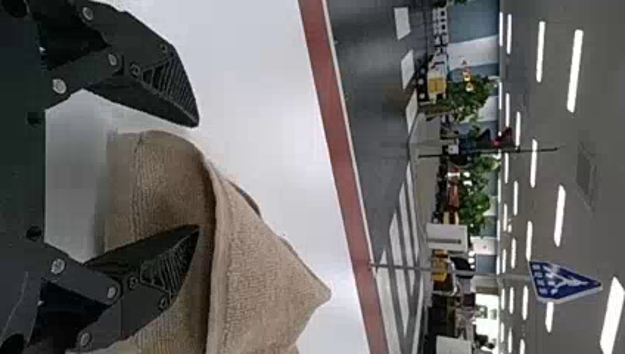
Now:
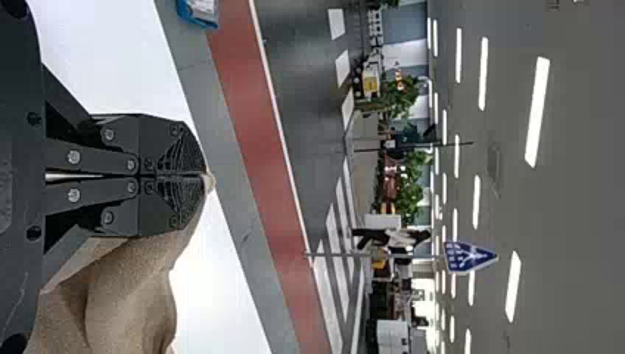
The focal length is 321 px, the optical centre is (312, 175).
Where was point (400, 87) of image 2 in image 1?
[469, 88]
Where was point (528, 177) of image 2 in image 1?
out of view
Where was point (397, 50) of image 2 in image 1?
[463, 49]
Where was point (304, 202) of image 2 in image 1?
[369, 210]
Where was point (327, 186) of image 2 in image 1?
[391, 192]
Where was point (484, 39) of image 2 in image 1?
[577, 31]
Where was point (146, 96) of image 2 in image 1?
[285, 105]
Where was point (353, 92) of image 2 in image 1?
[416, 94]
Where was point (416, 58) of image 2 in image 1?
[485, 56]
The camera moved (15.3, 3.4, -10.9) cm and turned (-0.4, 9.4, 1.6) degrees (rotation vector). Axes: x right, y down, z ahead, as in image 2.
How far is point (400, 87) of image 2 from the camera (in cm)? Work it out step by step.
In image 1: (469, 88)
Lens distortion: small
With the camera's turn undone = (469, 88) rotated by (0.4, -9.4, -1.6) degrees = (406, 88)
Disparity in x = 406 − 400 = 6 px, too small to triangulate
Depth by eye ≈ 887.7 cm
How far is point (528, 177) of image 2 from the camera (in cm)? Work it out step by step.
In image 1: out of view, so can't triangulate
Depth by eye ≈ 402.3 cm
